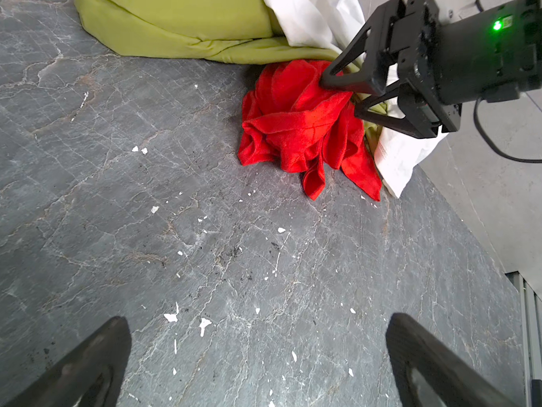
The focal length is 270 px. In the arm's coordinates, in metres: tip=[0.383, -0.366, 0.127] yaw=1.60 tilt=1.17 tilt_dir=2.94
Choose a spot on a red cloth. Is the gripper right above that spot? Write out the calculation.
Red cloth: at (291, 122)
Going straight down, the gripper lands at: (176, 369)
Gap right in the image ≈ 0.063 m
Gap up in the image ≈ 0.190 m
Image right, in the arm's axes = (cos(yaw), sin(yaw)) = (cos(1.60), sin(1.60)) = (-0.029, 1.000)
Image up, in the arm's axes = (-sin(yaw), cos(yaw)) = (-1.000, -0.029)
Move = gap right * image right + gap up * image up = 0.063 * (-0.029, 1.000) + 0.190 * (-1.000, -0.029) = (-0.192, 0.057) m
New position = tip + move = (0.383, -0.366) + (-0.192, 0.057) = (0.191, -0.309) m
Distance to move = sqrt((-0.192)^2 + 0.057^2) = 0.200 m
Lined up (within 0.02 m)? 0.200 >= 0.02, so no
